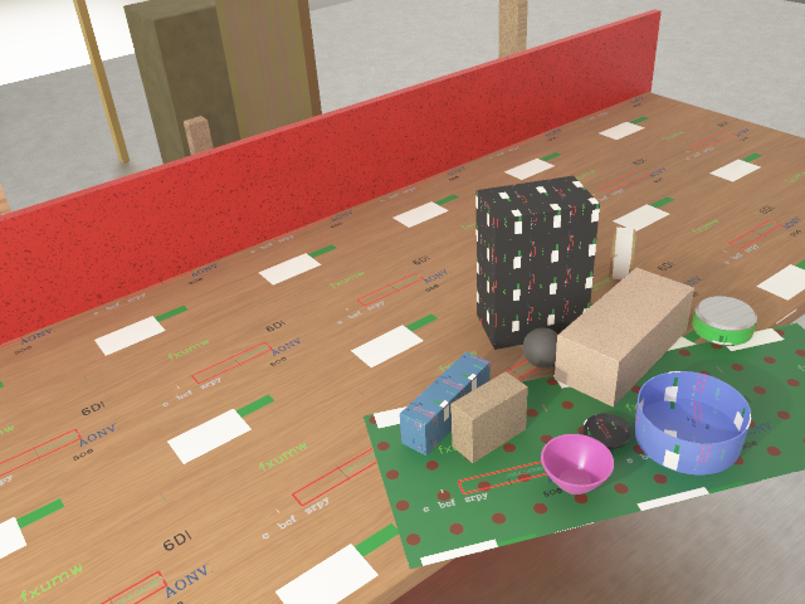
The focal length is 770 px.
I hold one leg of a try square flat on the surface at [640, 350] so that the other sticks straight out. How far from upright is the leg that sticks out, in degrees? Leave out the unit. 89
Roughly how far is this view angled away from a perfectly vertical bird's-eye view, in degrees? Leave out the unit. 55
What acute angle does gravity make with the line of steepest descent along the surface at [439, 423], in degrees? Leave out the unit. 0
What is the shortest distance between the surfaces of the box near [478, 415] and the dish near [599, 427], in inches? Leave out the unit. 3
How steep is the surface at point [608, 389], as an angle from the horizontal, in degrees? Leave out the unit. 89
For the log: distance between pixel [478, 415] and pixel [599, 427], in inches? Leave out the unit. 7
